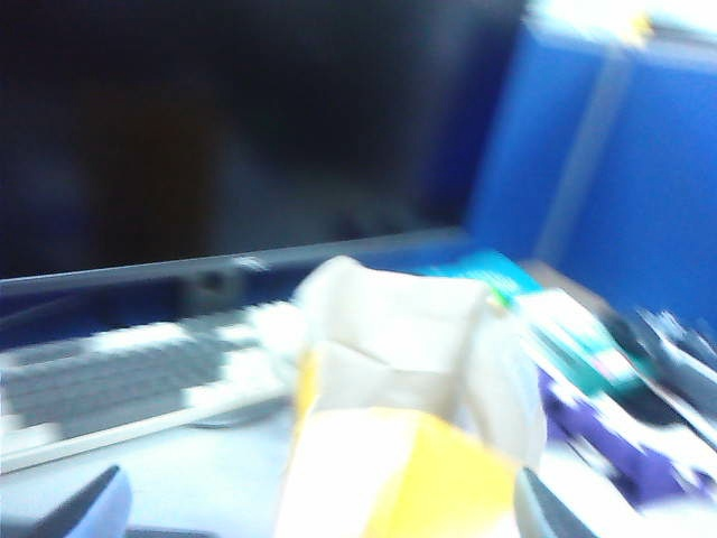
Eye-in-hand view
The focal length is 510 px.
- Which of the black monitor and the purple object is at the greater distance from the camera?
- the purple object
